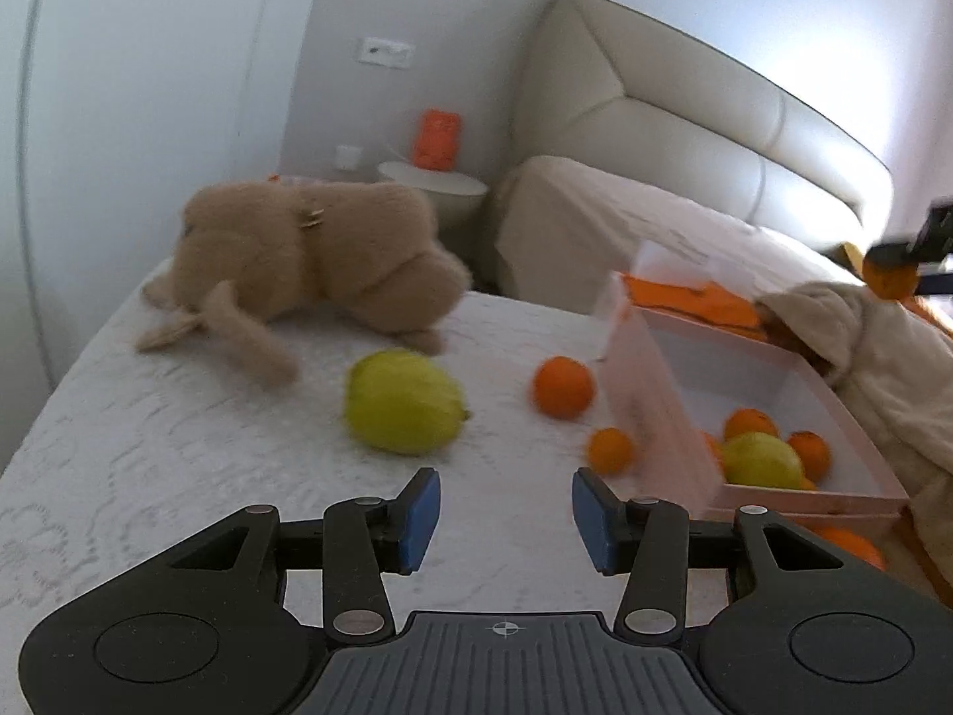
### The green fruit at (404, 400) less wide than 10 cm? (yes/no)
yes

### the depth at the pink box at (825, 397)? Round it.
37 cm

### Between the white mattress at (137, 451) and the green fruit at (404, 400), what's the distance? Round it.
15 cm

